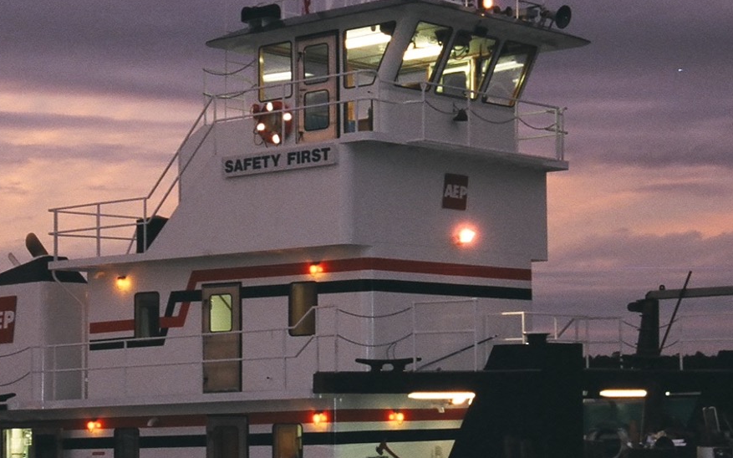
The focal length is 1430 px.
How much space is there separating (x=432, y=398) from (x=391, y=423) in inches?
23.9

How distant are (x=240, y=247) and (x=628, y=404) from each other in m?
7.15

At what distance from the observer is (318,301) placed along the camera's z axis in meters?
17.8

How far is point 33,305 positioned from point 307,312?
4844 millimetres

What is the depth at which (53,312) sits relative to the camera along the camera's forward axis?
20.1m

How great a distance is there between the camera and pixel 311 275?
58.7 ft

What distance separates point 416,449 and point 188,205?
4.42 metres

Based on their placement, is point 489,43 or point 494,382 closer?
point 494,382

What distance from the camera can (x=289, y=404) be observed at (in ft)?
56.3

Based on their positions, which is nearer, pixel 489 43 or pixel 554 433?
pixel 554 433

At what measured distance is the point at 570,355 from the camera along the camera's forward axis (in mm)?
16456

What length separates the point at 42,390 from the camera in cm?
1977

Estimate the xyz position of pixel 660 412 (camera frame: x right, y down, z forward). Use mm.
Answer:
(3426, 2143, 16890)

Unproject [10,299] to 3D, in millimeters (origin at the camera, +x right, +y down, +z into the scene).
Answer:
(-5131, 1015, 20397)

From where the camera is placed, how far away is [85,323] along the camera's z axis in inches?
785

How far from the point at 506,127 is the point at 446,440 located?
15.4 ft

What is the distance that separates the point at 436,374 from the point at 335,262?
7.09 ft

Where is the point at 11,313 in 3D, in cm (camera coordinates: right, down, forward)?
(-511, 122, 2038)

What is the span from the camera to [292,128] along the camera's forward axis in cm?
1868

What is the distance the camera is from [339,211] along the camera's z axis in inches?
689
